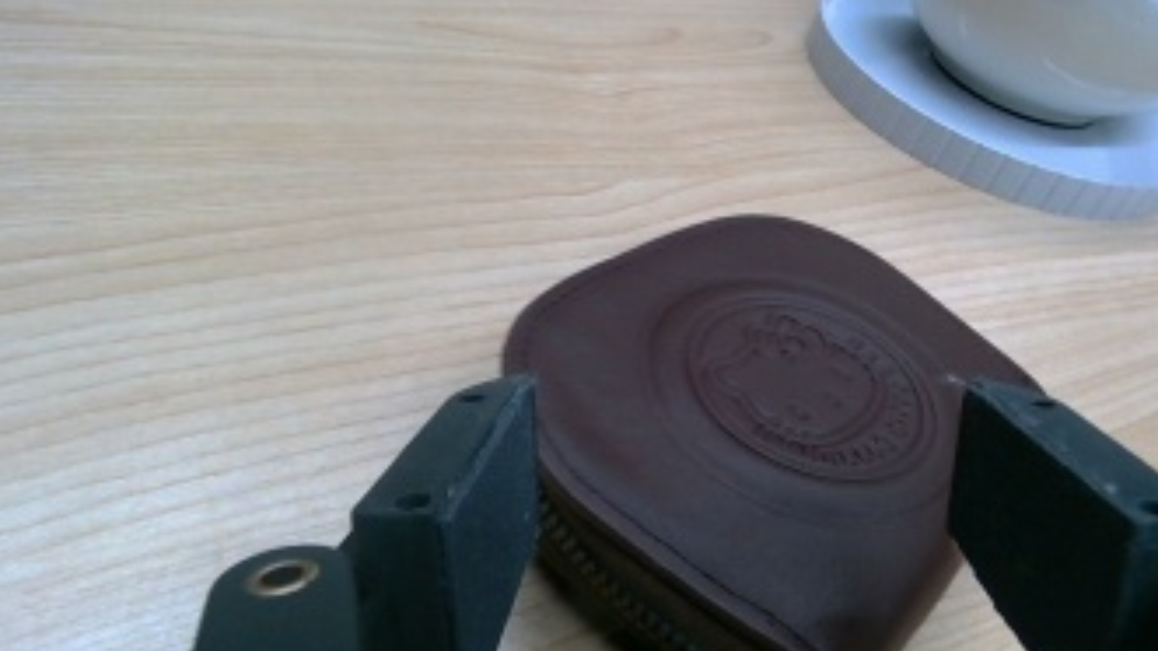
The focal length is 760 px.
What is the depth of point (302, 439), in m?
0.144
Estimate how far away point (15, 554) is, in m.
0.119
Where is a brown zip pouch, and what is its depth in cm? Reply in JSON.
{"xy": [750, 365], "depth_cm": 14.2}
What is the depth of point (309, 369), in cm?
15.4
